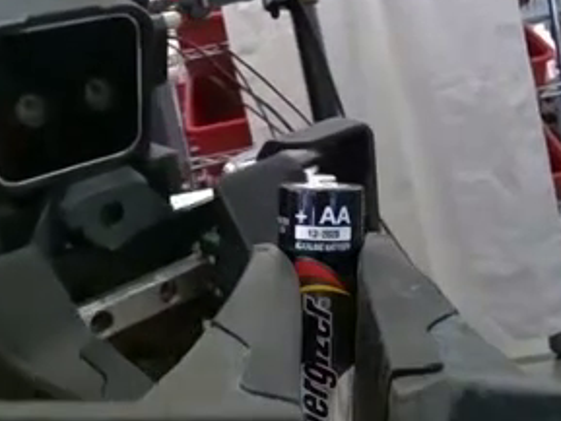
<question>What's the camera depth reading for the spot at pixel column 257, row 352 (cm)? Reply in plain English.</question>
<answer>As far as I can tell, the spot at pixel column 257, row 352 is 7 cm from the camera.</answer>
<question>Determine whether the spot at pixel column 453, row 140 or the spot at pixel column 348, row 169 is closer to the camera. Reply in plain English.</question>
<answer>Out of the spot at pixel column 453, row 140 and the spot at pixel column 348, row 169, closest to the camera is the spot at pixel column 348, row 169.</answer>
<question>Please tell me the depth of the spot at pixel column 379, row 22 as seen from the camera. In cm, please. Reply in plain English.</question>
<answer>The distance from the camera to the spot at pixel column 379, row 22 is 186 cm.</answer>
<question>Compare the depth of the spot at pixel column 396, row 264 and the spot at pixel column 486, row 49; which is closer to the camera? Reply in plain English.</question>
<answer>Of the spot at pixel column 396, row 264 and the spot at pixel column 486, row 49, nearest the camera position is the spot at pixel column 396, row 264.</answer>
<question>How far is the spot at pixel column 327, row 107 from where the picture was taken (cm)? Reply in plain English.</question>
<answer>The distance between the lens and the spot at pixel column 327, row 107 is 112 cm.</answer>
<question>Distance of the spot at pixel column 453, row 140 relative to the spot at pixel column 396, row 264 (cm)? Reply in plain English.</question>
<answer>Taking depth into account, the spot at pixel column 396, row 264 and the spot at pixel column 453, row 140 are 188 cm apart.</answer>
